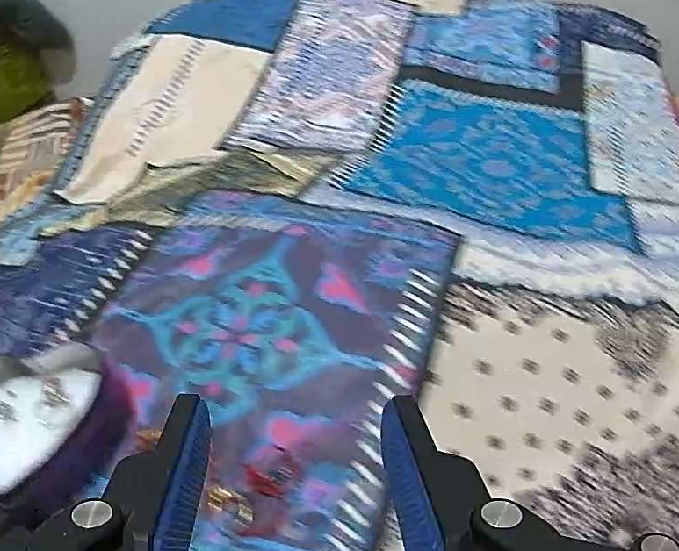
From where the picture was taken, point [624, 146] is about 20.5 in away.
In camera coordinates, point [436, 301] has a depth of 11.6 in.
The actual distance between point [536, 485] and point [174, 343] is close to 8.2 in.
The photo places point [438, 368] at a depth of 10.4 in.
